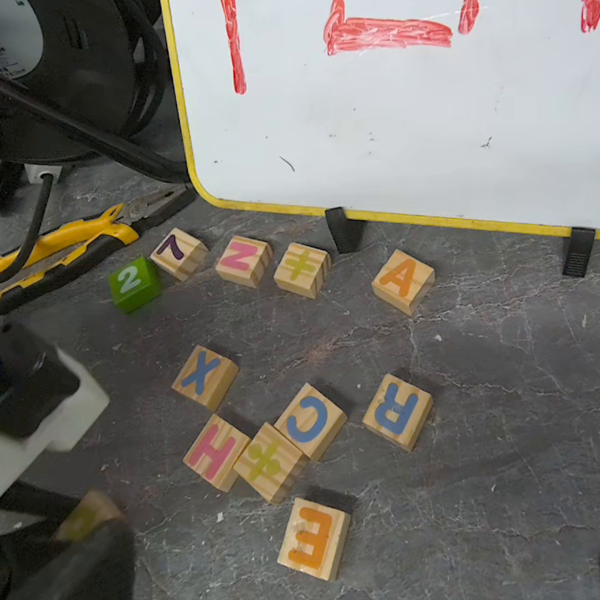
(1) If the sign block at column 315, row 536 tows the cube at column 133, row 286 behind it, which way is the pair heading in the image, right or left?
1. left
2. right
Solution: 2. right
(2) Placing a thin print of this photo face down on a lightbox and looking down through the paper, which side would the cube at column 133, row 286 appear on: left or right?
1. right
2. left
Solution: 1. right
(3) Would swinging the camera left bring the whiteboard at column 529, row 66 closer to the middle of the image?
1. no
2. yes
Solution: 1. no
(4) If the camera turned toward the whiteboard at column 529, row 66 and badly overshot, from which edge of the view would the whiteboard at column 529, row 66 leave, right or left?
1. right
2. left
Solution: 2. left
